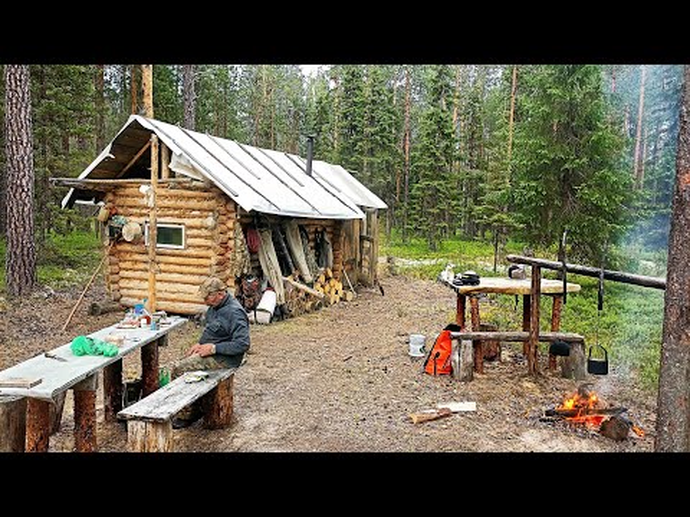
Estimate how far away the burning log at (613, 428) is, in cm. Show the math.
Edges: (601, 423), (629, 433)
True size ≈ 33.5 cm
Size in pixels = √((629 - 601)² + (433 - 423)²) = 30 px
Focal length ≈ 530 px
Depth = focal length × true size / size in pixels = 530 × 33.5 / 30 = 591.8 cm
